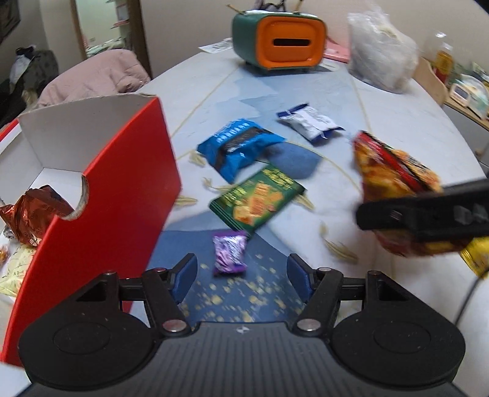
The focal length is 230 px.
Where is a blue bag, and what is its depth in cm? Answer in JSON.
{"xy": [238, 146], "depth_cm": 24.0}
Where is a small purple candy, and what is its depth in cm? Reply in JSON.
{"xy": [229, 255], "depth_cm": 18.0}
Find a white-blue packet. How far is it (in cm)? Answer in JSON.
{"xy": [309, 122], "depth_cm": 29.6}
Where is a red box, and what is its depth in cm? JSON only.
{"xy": [122, 195], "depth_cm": 13.9}
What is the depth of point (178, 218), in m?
0.216
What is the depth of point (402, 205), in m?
0.089
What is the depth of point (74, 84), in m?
0.649
